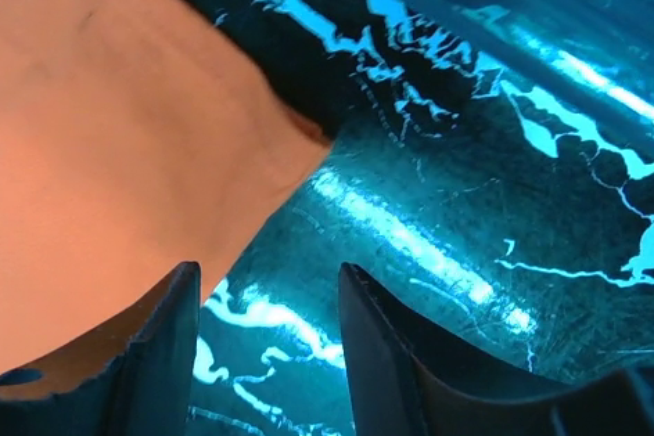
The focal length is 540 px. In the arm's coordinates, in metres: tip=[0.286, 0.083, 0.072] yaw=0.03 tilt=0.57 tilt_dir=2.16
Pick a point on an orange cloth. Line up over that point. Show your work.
Orange cloth: at (49, 136)
Spot straight below the gripper: (324, 198)
Gap right in the picture ~ -0.117 m
Gap up in the picture ~ 0.018 m
Picture right, in the arm's axes = (cos(yaw), sin(yaw)) = (cos(0.03), sin(0.03)) = (1.000, 0.030)
Picture up, in the arm's axes = (-sin(yaw), cos(yaw)) = (-0.030, 1.000)
Move = gap right * picture right + gap up * picture up = -0.117 * (1.000, 0.030) + 0.018 * (-0.030, 1.000) = (-0.118, 0.014) m
Goal = tip + move = (0.286, 0.083) + (-0.118, 0.014) = (0.168, 0.097) m
Distance to move = sqrt((-0.118)**2 + 0.014**2) = 0.119 m
Lined up to begin with (within 0.02 m)? 0.119 >= 0.02, so no
